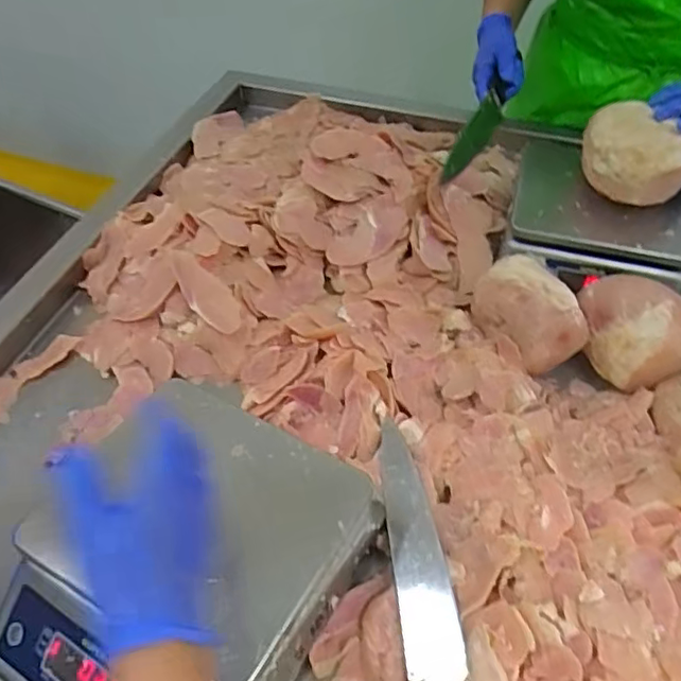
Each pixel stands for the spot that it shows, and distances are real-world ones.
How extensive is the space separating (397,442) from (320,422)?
99 mm

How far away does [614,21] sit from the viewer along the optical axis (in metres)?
0.863

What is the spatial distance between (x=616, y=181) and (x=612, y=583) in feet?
1.512

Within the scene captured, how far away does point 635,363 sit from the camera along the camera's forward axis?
654mm

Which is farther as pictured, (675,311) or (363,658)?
(675,311)

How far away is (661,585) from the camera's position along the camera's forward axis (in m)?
0.489

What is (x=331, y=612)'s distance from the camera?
0.521 metres

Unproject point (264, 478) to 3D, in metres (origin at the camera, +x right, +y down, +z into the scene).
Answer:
(-0.062, 0.115, 0.521)

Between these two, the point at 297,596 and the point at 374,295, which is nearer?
the point at 297,596

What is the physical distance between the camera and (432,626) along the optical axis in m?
0.511

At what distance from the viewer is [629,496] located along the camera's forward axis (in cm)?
55.3

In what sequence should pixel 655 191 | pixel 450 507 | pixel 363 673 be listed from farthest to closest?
pixel 655 191, pixel 450 507, pixel 363 673

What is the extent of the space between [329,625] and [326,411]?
0.214 meters

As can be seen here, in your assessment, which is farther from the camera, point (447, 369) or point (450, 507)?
point (447, 369)

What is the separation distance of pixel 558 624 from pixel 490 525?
0.091 m

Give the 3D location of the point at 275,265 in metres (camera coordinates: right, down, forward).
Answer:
(-0.083, -0.096, 0.796)

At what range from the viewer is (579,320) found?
65.2 cm

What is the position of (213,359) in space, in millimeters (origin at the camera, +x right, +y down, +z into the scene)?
(-145, 21, 725)

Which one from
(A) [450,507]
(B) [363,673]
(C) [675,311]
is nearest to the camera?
(B) [363,673]

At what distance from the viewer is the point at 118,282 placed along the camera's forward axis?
0.787 meters

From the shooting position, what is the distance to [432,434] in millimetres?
596

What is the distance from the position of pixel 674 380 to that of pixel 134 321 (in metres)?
0.606

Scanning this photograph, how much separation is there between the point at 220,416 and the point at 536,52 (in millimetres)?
823
